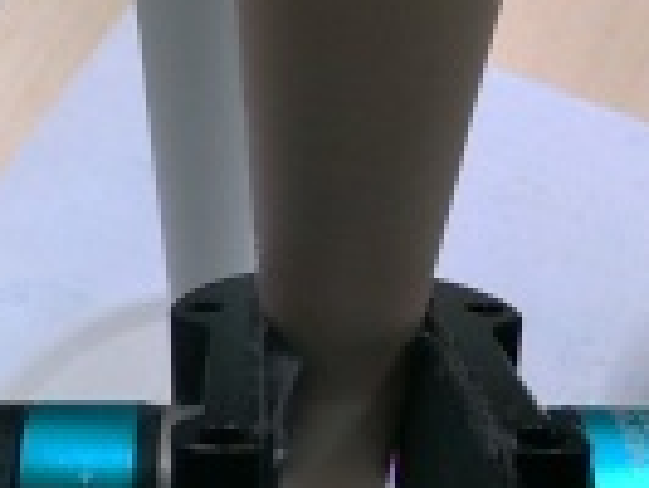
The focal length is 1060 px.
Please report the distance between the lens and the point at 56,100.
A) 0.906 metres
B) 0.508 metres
B
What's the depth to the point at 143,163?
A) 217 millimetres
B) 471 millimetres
B
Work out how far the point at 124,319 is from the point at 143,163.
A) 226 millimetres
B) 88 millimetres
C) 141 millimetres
B
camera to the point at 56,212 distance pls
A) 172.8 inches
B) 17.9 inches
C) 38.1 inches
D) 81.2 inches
B
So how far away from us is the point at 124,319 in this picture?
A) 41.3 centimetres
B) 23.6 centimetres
A
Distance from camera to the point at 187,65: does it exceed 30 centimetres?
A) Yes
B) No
B
